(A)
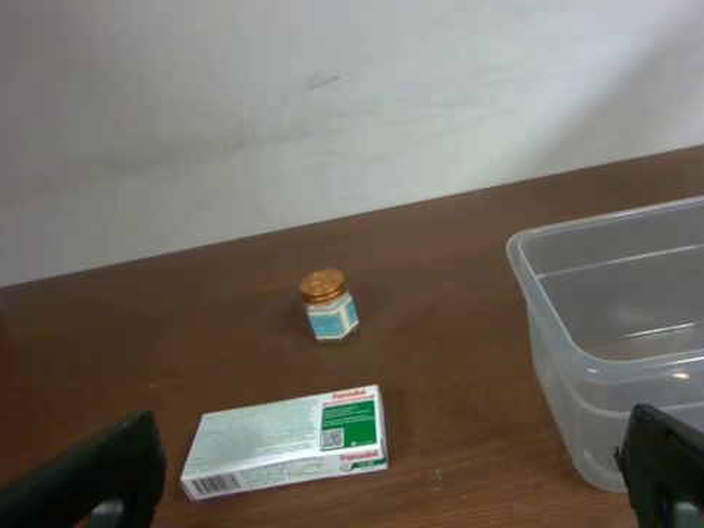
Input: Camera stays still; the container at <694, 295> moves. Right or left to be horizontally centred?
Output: left
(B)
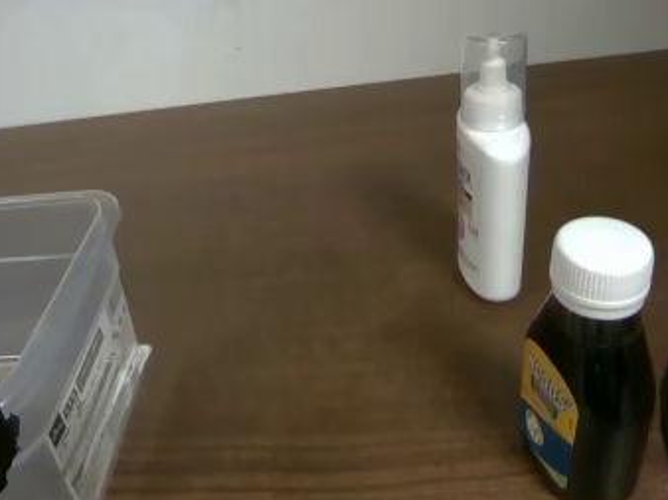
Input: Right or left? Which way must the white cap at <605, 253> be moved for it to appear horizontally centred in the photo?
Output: left
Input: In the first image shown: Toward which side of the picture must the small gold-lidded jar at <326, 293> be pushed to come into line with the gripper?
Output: right
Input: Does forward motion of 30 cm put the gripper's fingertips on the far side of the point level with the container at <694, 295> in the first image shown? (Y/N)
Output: Y
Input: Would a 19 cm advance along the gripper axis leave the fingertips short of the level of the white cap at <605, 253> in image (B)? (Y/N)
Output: N
